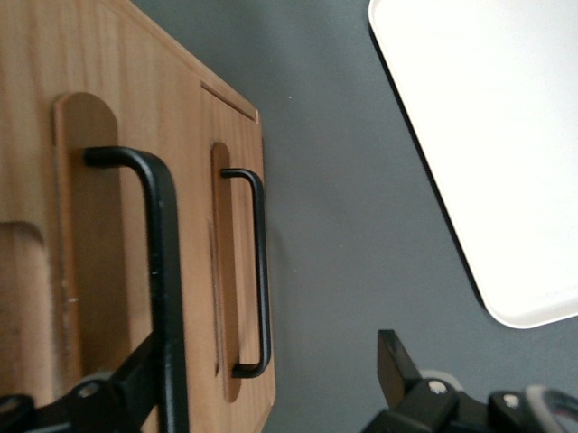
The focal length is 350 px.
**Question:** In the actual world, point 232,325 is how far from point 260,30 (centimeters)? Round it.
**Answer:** 33 cm

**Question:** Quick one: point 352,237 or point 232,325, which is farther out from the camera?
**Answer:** point 352,237

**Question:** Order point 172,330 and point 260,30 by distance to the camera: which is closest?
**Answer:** point 172,330

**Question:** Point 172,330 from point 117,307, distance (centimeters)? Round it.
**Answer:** 4 cm

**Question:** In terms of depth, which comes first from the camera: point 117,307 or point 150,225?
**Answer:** point 150,225

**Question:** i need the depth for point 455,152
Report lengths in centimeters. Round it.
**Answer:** 36 cm

